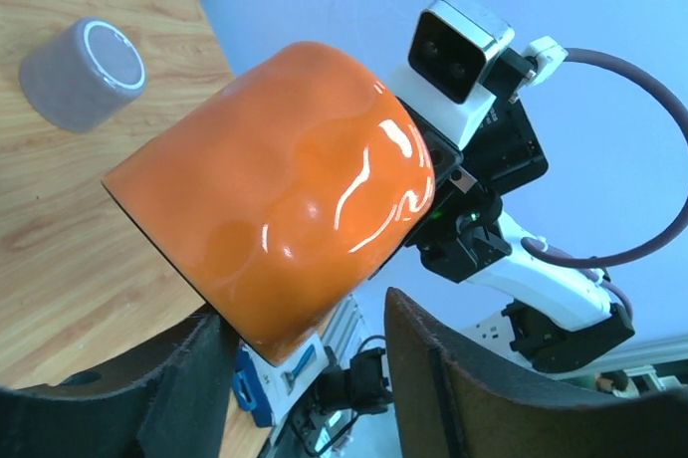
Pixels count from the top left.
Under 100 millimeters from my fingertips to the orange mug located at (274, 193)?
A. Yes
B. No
A

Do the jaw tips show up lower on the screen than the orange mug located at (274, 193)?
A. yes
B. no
A

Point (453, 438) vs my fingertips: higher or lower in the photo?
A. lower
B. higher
A

